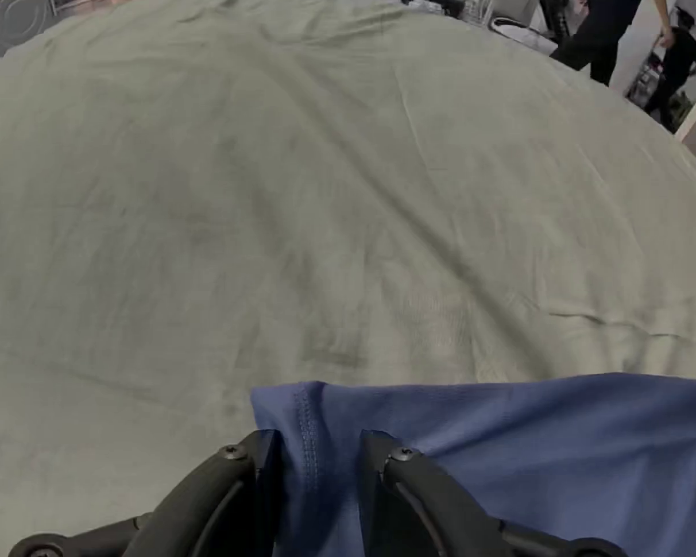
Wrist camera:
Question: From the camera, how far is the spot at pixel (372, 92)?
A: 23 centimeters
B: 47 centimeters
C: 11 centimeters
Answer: A: 23 centimeters

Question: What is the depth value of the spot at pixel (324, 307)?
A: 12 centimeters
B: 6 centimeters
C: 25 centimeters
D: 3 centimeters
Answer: A: 12 centimeters

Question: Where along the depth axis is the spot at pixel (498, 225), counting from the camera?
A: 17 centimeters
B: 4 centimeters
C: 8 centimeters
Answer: A: 17 centimeters

